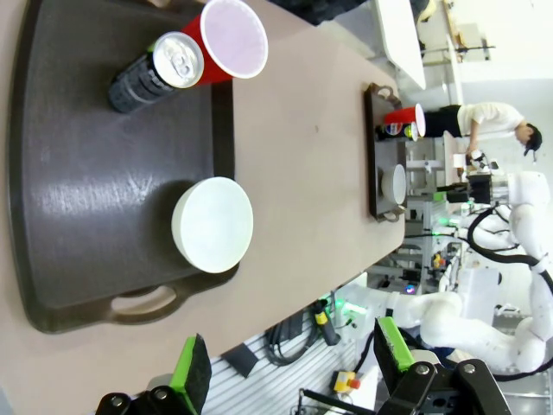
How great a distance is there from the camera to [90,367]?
28.6 cm

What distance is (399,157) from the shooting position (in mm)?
1002

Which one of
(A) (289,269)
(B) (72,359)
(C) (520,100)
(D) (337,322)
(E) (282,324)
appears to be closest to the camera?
(B) (72,359)

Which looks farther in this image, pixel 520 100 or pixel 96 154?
pixel 520 100

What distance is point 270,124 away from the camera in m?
0.510

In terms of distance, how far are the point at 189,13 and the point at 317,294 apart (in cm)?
56.7

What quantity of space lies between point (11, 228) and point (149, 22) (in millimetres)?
288

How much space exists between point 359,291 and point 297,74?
2.461 ft

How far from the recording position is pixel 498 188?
683 mm

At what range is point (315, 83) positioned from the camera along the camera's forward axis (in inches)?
24.05

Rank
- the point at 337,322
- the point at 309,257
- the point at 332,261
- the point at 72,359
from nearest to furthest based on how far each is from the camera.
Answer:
the point at 72,359 → the point at 309,257 → the point at 332,261 → the point at 337,322

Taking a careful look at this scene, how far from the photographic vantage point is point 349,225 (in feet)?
2.427

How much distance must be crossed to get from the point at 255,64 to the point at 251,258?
290mm

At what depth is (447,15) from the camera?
2.779 metres

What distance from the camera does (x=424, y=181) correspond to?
14.024 ft

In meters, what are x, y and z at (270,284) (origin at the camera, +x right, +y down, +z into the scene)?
(-0.011, 0.123, 0.526)

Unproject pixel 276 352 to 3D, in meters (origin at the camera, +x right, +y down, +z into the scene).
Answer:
(0.002, 0.366, 0.767)

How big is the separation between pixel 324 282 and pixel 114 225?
46.9 cm

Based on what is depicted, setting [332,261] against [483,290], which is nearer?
[332,261]

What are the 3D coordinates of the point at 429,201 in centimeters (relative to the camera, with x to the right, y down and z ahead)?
(114.8, -7.9, 215.6)

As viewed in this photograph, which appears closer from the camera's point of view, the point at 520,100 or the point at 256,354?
the point at 256,354

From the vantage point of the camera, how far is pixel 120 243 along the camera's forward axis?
12.58 inches

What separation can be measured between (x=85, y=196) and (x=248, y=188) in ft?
0.816
